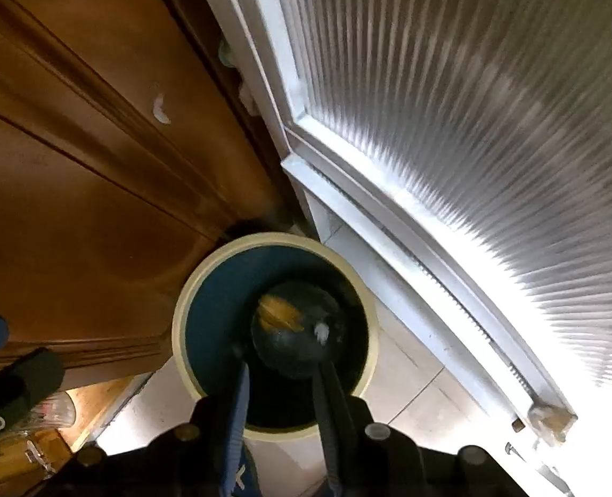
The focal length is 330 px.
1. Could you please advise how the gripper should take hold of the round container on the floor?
Grip the rim gently and keep it upright.
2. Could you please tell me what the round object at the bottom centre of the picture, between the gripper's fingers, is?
It is a round, open-topped bin with a dark inside and a cream-coloured rim.
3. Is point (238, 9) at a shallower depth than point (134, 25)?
yes
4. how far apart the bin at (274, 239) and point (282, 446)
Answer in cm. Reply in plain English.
40.7 cm or so.
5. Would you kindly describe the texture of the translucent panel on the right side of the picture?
The panel has a ribbed texture made up of many narrow parallel ridges.
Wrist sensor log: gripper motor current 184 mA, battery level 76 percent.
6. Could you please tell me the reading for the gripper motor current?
The gripper motor current is 184 mA.
